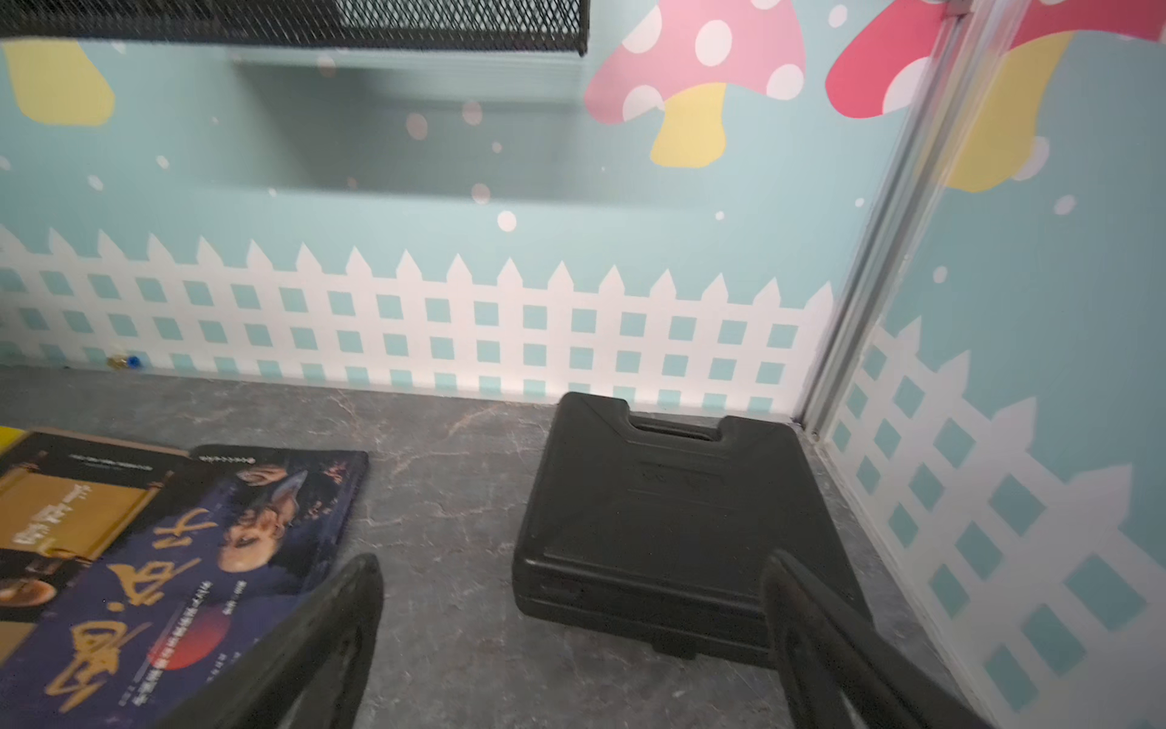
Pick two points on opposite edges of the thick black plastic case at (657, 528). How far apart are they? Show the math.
Physical size ≈ 22.8 cm
Edge pixels: (527, 509), (847, 557)
Size in pixels = sqrt((847 - 527)^2 + (557 - 509)^2) = 324 px
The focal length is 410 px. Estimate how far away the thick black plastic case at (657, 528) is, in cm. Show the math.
Depth = focal length * physical size / size in pixels = 410 * 22.8 / 324 = 28.9 cm
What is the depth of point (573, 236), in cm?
46.1
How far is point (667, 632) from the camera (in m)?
0.27
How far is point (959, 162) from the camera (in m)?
0.37
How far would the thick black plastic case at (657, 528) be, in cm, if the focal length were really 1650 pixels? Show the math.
Depth = focal length * physical size / size in pixels = 1650 * 22.8 / 324 = 116.1 cm
